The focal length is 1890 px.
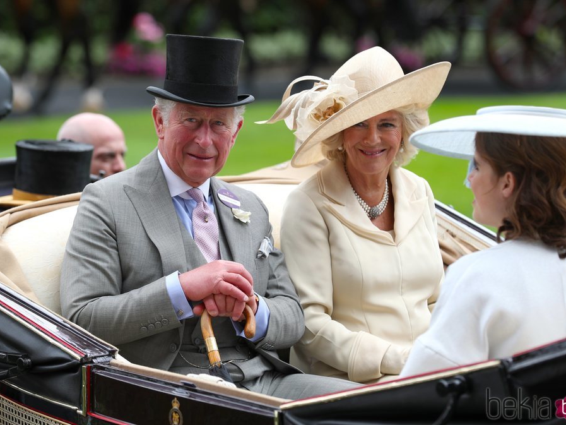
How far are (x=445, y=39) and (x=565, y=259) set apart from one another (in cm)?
2742

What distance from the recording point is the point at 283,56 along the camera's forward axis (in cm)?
3213

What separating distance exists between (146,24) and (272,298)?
2427cm

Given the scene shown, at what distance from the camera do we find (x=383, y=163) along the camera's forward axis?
5.18 m

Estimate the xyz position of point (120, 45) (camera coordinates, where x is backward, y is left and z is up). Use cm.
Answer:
(-2776, 238, 245)

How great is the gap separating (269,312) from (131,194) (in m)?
0.45

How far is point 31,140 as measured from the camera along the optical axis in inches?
275

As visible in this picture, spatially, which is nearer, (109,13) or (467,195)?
(467,195)

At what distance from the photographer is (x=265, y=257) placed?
16.3 ft

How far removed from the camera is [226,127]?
4813mm

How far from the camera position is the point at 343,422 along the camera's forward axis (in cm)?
336

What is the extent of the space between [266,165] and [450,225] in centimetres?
1053

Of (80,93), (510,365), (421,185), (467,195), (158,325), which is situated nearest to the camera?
(510,365)

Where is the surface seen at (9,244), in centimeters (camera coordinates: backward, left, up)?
(-502, 72, -8)

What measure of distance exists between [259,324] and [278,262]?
0.40 m

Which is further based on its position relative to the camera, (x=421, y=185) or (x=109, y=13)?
(x=109, y=13)

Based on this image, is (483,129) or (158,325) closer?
(483,129)

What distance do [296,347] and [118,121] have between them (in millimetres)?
16394

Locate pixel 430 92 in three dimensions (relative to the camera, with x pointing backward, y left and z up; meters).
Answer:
(-5.13, -0.40, 0.32)

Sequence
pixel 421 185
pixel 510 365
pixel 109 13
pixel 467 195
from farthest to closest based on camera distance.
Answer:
pixel 109 13
pixel 467 195
pixel 421 185
pixel 510 365

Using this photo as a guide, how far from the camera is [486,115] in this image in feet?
11.5

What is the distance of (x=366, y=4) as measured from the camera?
24279mm

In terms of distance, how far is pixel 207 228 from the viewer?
489 centimetres
